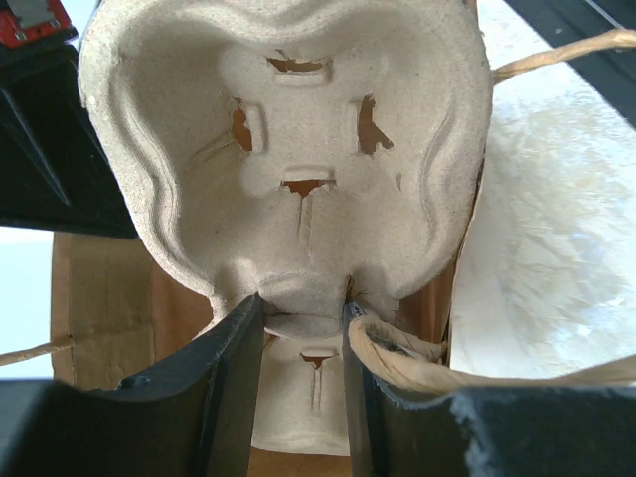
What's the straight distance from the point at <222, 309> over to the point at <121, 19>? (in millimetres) Around 94 mm, point to point.
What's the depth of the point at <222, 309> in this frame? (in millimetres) About 143 mm.
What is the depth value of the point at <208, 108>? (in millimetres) It's roughly 124 mm from the lens.
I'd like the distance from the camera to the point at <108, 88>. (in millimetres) Maybe 96 mm.
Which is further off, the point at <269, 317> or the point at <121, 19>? It's the point at <269, 317>.
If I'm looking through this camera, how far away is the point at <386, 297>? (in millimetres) Around 137 mm.
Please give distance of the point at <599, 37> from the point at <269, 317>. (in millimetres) approx 353 mm
